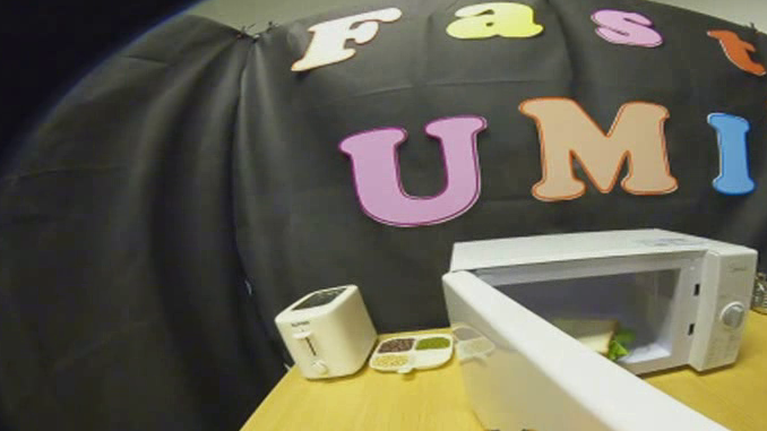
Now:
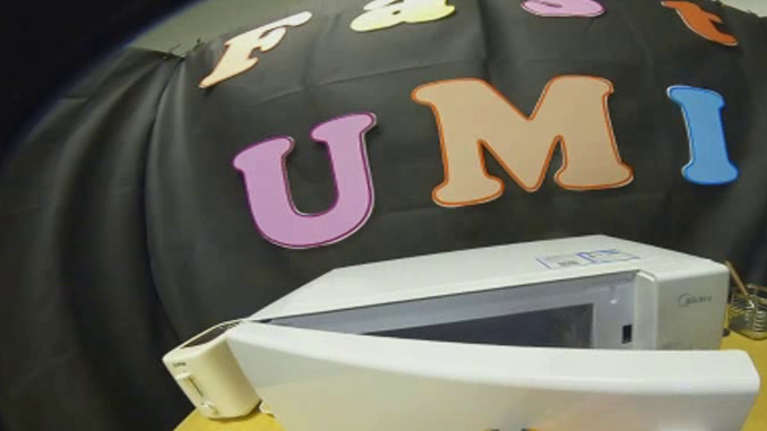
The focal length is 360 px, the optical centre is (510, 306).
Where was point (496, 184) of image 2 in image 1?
[579, 185]
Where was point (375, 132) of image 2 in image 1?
[484, 134]
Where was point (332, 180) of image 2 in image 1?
[443, 170]
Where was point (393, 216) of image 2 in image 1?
[492, 204]
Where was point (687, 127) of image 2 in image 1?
[719, 148]
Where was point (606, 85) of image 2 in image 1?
[664, 111]
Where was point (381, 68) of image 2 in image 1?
[486, 77]
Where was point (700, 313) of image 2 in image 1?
[742, 278]
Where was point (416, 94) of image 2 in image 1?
[523, 107]
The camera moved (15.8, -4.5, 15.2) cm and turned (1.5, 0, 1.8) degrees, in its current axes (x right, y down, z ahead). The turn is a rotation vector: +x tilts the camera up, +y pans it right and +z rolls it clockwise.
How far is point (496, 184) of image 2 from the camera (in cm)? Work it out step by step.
In image 1: (579, 185)
Lens distortion: too large to triangulate
Estimated depth ≈ 56.5 cm
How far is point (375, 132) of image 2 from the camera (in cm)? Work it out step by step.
In image 1: (484, 134)
Lens distortion: too large to triangulate
Estimated depth ≈ 50.7 cm
